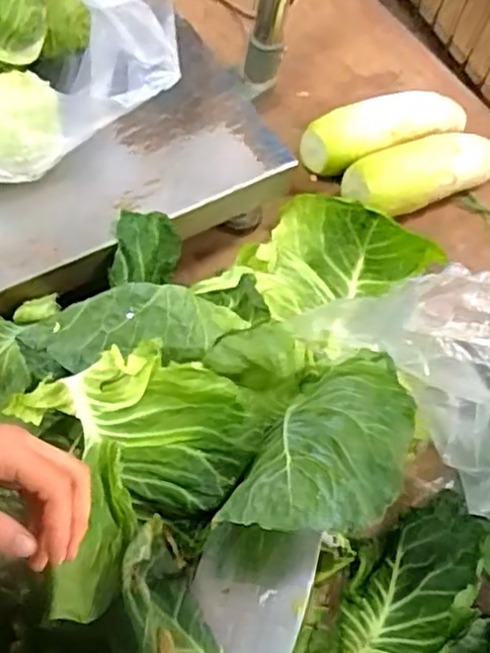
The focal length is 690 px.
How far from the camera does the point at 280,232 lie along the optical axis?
2.935 ft

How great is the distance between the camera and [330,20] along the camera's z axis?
109.4 centimetres

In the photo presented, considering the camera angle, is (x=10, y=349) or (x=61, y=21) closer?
(x=10, y=349)

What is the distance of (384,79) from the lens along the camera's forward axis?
1038 mm

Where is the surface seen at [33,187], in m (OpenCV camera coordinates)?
(-0.233, -0.148, 0.753)

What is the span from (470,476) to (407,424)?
7.8cm

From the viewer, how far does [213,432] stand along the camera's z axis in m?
0.63

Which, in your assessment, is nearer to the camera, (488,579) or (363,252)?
(488,579)

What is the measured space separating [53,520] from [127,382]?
220 millimetres

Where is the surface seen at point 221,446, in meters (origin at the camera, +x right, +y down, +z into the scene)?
(-0.023, 0.112, 0.631)

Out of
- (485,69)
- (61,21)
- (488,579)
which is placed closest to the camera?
(488,579)

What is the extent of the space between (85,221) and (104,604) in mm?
387

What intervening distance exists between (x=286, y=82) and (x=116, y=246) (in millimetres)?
449

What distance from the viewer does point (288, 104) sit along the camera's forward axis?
1037mm

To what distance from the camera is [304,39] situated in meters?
1.06

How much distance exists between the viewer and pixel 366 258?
894 mm

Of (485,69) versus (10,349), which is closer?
(10,349)

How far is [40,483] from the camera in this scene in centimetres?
39.9

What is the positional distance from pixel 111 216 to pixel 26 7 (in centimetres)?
20.4

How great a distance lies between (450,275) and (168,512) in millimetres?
319

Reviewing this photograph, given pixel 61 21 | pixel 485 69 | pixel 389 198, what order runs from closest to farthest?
pixel 61 21, pixel 389 198, pixel 485 69

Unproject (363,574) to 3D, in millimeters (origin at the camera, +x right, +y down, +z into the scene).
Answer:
(117, 252, 691)

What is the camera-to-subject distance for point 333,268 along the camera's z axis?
2.874ft
